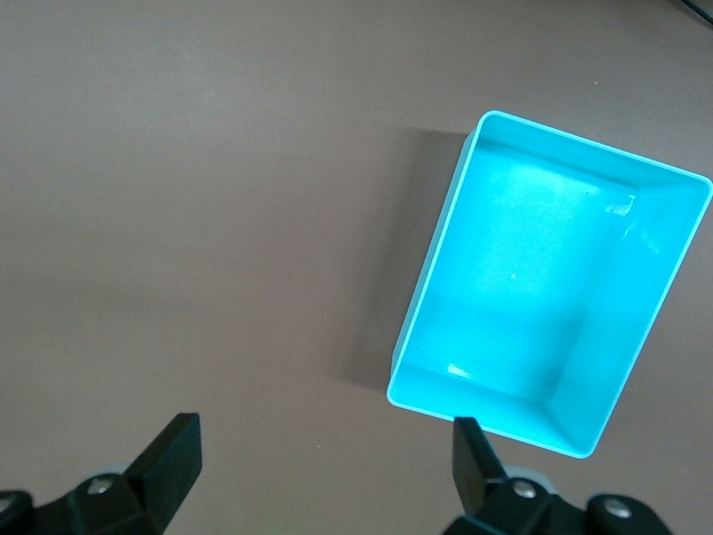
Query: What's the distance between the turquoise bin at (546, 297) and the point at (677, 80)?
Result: 287mm
